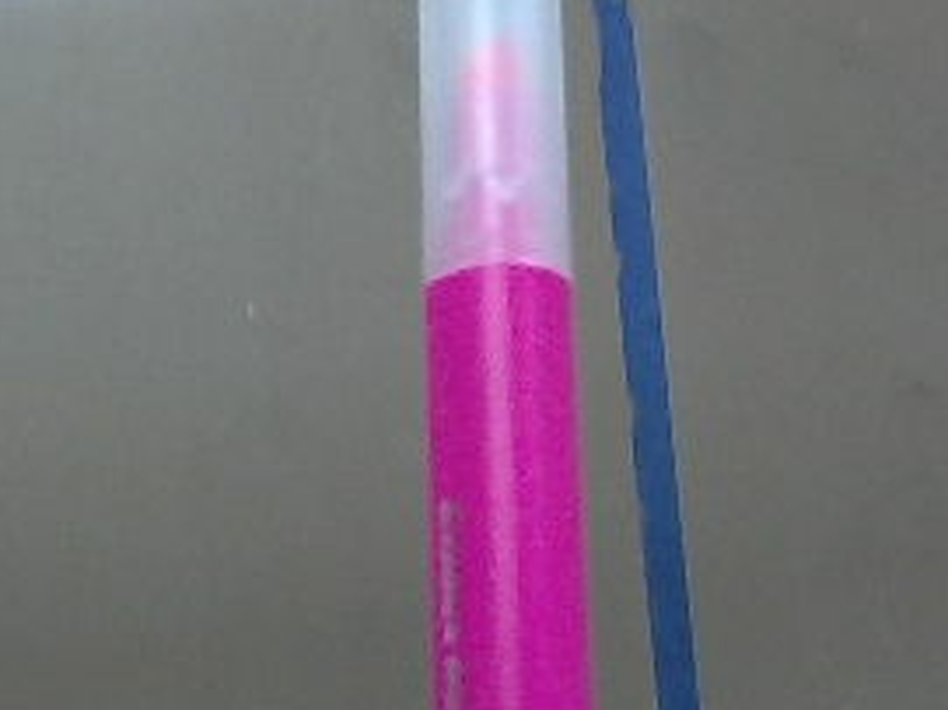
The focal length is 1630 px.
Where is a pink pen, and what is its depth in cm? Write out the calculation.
Location: (512, 666)
Edge pixels: (432, 556), (582, 550)
Size in pixels = sqrt((582 - 432)**2 + (556 - 550)**2) = 150 px
Real size ~ 1.5 cm
Distance from the camera = focal length * real size / size in pixels = 1630 * 1.5 / 150 = 16.3 cm
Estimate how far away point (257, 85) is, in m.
0.407
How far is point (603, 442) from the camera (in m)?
0.399
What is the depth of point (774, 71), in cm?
40.3
